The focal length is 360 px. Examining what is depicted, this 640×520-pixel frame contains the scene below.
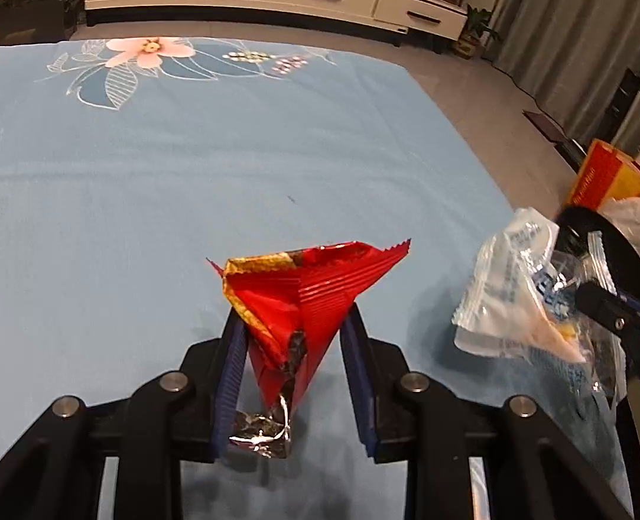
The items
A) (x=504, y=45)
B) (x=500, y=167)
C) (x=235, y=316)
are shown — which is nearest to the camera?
(x=235, y=316)

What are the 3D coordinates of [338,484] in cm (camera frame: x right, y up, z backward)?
(1.1, -11.1, -15.4)

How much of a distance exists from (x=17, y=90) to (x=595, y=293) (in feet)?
1.678

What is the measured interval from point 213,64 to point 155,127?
0.449 feet

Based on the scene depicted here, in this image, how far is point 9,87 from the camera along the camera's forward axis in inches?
9.71

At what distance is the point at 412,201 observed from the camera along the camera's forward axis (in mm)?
288

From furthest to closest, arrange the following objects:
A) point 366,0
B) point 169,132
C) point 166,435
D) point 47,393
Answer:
point 366,0, point 169,132, point 47,393, point 166,435

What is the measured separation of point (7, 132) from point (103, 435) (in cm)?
31.4

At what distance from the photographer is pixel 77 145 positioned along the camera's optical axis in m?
0.231

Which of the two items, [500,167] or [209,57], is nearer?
[209,57]

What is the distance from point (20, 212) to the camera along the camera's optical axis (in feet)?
0.603

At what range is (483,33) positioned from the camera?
2016mm

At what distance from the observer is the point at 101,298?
0.573 feet

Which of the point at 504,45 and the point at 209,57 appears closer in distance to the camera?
the point at 209,57

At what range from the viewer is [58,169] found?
0.213 metres

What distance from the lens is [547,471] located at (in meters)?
0.051

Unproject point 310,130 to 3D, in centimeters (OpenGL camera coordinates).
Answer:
(-0.8, 11.4, -30.9)

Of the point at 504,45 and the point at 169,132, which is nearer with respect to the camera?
the point at 169,132

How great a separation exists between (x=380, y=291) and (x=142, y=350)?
145 millimetres

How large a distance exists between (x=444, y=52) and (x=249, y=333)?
243.4cm

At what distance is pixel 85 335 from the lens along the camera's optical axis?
0.525 ft

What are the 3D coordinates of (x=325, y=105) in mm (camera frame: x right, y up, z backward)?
(7, 154, -342)

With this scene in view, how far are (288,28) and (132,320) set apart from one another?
1.795 metres
